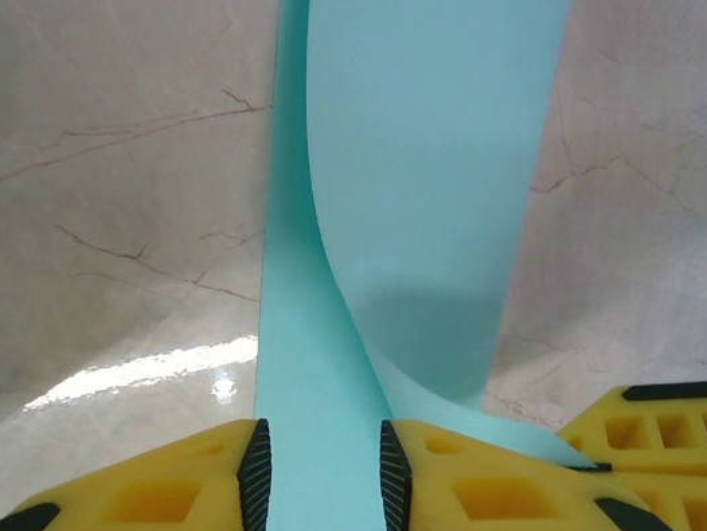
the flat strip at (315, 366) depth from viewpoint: 0.144 m
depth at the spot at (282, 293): 0.130 m
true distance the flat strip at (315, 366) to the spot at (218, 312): 0.035 m
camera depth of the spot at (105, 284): 0.102 m
